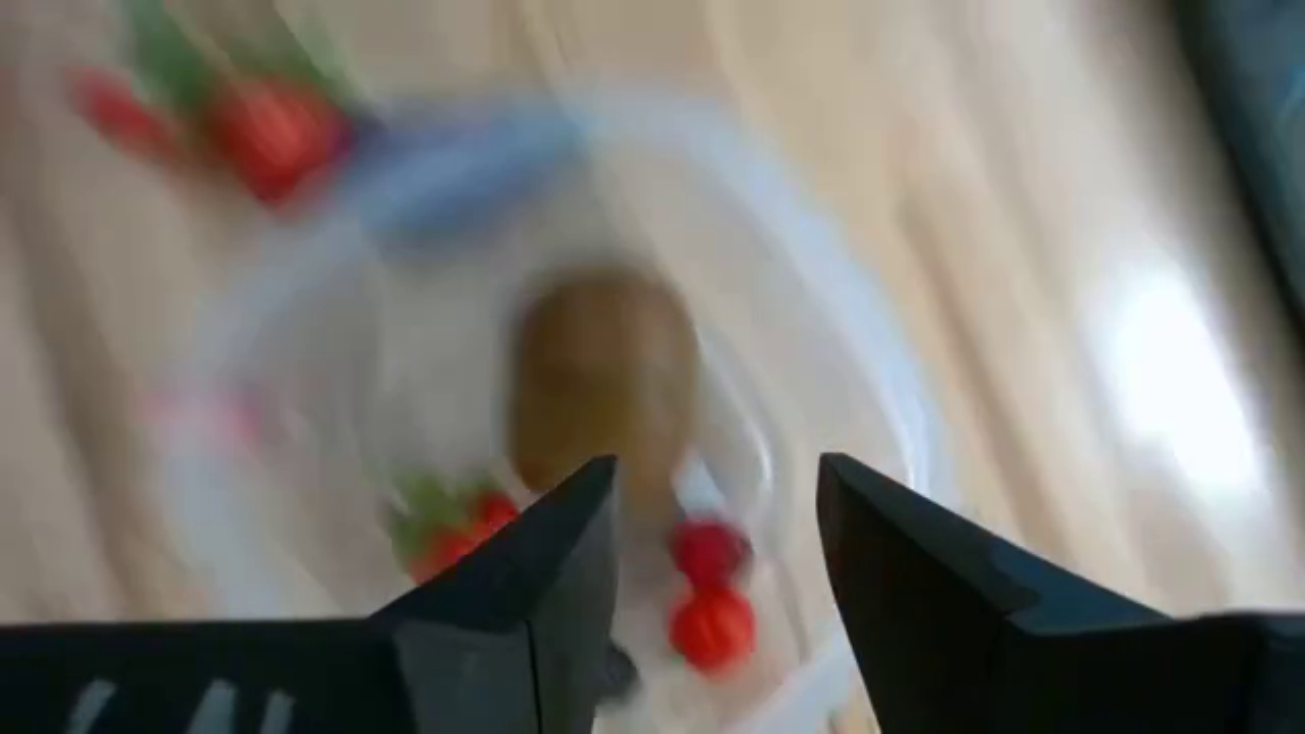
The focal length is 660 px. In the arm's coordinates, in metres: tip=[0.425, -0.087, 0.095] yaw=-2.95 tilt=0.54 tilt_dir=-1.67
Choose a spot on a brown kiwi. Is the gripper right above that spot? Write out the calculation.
Brown kiwi: pixel (602, 388)
Going straight down, the gripper lands at: (650, 480)
Offset right in the picture ≈ -0.015 m
Offset up in the picture ≈ 0.025 m
Picture right, in the arm's axes = (cos(yaw), sin(yaw)) = (cos(-2.95), sin(-2.95)) = (-0.982, -0.190)
Picture up, in the arm's axes = (-sin(yaw), cos(yaw)) = (0.190, -0.982)
Move = offset right × picture right + offset up × picture up = -0.015 × (-0.982, -0.190) + 0.025 × (0.190, -0.982) = (0.019, -0.022) m
Target = tip + move = (0.425, -0.087) + (0.019, -0.022) = (0.444, -0.109) m
Distance to move = √(0.019² + (-0.022)²) = 0.029 m
Lined up (within 0.02 m)? 0.029 ≥ 0.02, so no
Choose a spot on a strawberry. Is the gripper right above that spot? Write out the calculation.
Strawberry: pixel (459, 518)
Going straight down, the gripper lands at: (650, 480)
Offset right in the picture ≈ -0.055 m
Offset up in the picture ≈ -0.012 m
Picture right, in the arm's axes = (cos(yaw), sin(yaw)) = (cos(-2.95), sin(-2.95)) = (-0.982, -0.190)
Picture up, in the arm's axes = (-sin(yaw), cos(yaw)) = (0.190, -0.982)
Move = offset right × picture right + offset up × picture up = -0.055 × (-0.982, -0.190) + (-0.012) × (0.190, -0.982) = (0.052, 0.022) m
Target = tip + move = (0.425, -0.087) + (0.052, 0.022) = (0.477, -0.065) m
Distance to move = √(0.052² + 0.022²) = 0.056 m
Lined up (within 0.02 m)? 0.056 ≥ 0.02, so no
